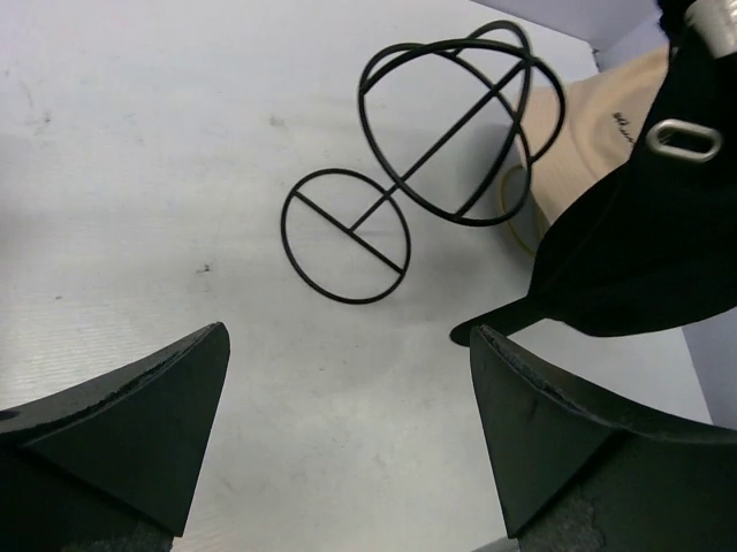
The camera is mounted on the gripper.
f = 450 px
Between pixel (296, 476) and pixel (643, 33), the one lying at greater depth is pixel (643, 33).
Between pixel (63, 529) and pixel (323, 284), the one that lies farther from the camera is pixel (323, 284).
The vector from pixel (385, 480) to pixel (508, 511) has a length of 31.8 cm.
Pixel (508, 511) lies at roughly 11.1 cm from the camera.
